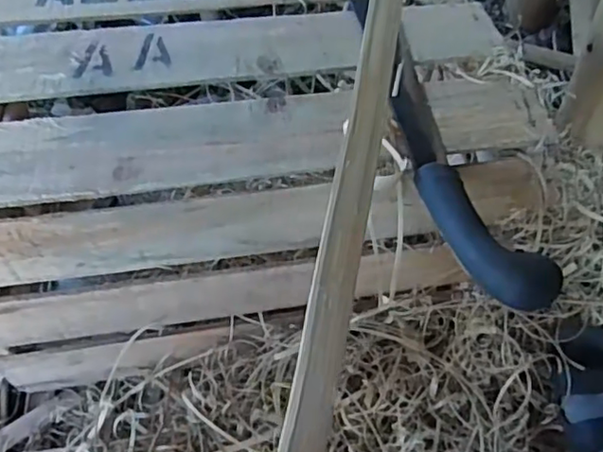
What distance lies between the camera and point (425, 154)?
0.515 metres

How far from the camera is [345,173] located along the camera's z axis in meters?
0.271

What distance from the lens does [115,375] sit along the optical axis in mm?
715

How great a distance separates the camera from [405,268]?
67.4cm

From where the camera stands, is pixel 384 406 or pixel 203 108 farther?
pixel 384 406

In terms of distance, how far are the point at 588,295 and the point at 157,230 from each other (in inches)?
19.01

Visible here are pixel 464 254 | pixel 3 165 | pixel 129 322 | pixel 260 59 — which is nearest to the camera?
pixel 464 254

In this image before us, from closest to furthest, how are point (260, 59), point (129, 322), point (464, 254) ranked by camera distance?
point (464, 254) < point (260, 59) < point (129, 322)

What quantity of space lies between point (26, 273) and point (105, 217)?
10.7cm

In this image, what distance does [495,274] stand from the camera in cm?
44.1

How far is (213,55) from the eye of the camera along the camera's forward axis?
0.594m

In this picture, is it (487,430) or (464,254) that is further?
(487,430)

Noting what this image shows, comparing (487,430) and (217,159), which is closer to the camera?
(217,159)

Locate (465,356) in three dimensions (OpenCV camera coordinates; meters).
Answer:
(0.183, 0.145, 0.675)

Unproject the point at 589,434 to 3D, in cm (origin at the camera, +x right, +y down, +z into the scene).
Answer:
(29.9, 21.7, 62.9)

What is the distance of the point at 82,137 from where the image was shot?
1.729ft

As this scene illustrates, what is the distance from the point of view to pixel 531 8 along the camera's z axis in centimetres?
120.8

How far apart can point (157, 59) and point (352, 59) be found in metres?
0.190

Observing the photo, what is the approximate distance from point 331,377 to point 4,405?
676 millimetres

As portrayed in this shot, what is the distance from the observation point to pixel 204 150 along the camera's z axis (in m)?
0.520

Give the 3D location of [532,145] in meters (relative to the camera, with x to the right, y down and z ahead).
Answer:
(0.205, -0.072, 0.535)

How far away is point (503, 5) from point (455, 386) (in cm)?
89.2

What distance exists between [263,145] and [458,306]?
0.317 metres
